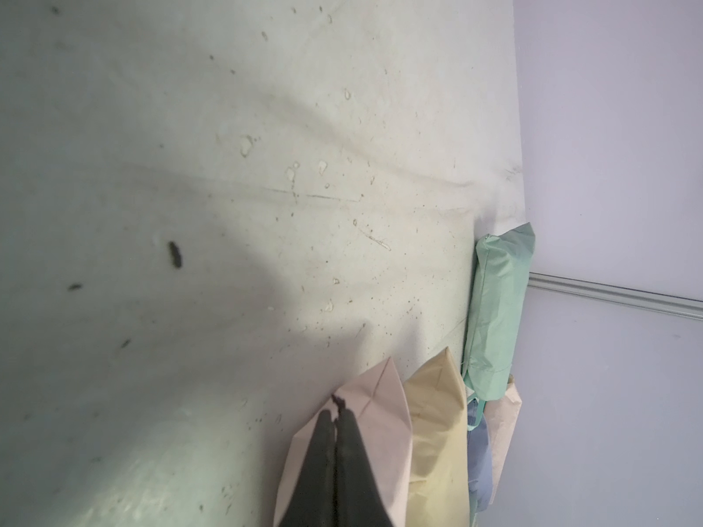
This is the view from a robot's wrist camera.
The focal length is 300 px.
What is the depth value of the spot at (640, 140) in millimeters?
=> 385 millimeters
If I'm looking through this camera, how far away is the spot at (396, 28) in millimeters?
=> 138 millimeters
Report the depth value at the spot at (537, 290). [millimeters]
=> 818 millimeters
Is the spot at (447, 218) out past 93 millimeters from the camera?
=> yes
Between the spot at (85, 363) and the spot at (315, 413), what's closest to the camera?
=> the spot at (85, 363)
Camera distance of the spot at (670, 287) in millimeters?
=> 654 millimeters
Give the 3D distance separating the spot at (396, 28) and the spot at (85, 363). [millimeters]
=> 164 millimeters
